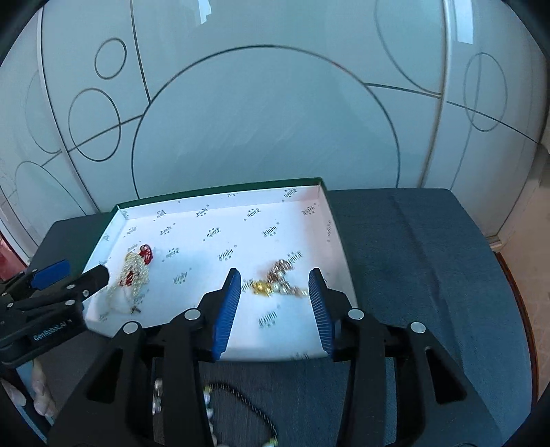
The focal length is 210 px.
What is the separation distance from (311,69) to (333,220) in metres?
0.20

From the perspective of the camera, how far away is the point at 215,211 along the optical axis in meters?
0.29

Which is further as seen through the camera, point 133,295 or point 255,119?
point 255,119

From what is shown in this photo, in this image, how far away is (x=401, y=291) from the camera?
180 millimetres

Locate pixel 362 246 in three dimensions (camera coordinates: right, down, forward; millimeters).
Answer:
(101, 28, 228)

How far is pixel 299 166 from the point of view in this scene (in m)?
0.33

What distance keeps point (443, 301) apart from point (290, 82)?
32.2 centimetres

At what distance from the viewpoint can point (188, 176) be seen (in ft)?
1.10

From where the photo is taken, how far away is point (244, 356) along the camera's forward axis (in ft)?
0.51

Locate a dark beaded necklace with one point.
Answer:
(254, 409)

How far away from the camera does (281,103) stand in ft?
0.84

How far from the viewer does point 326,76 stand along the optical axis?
0.23 metres

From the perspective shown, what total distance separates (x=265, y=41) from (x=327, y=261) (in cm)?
27.9

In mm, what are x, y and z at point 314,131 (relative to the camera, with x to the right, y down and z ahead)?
(58, -134, 285)

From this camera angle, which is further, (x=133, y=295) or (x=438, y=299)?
(x=133, y=295)

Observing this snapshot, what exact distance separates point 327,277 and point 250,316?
8.5 cm

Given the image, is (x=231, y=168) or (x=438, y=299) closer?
(x=438, y=299)

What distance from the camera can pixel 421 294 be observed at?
6.80 inches
